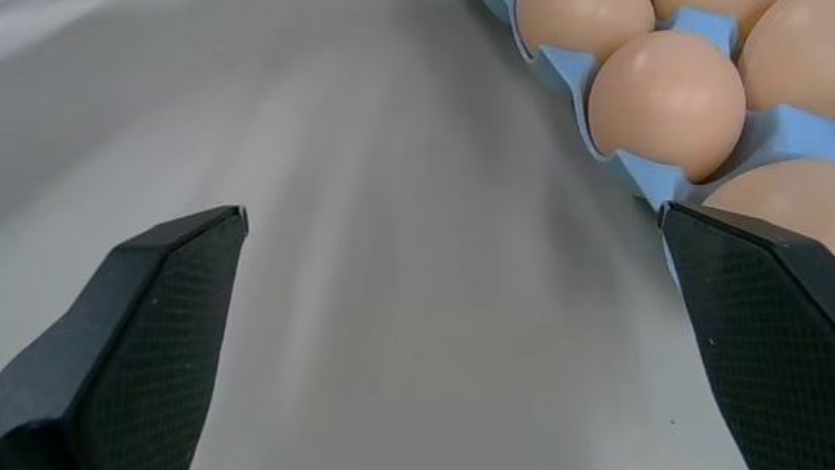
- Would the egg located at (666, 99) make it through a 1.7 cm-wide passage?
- nope
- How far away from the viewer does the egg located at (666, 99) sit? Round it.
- Around 15 cm.
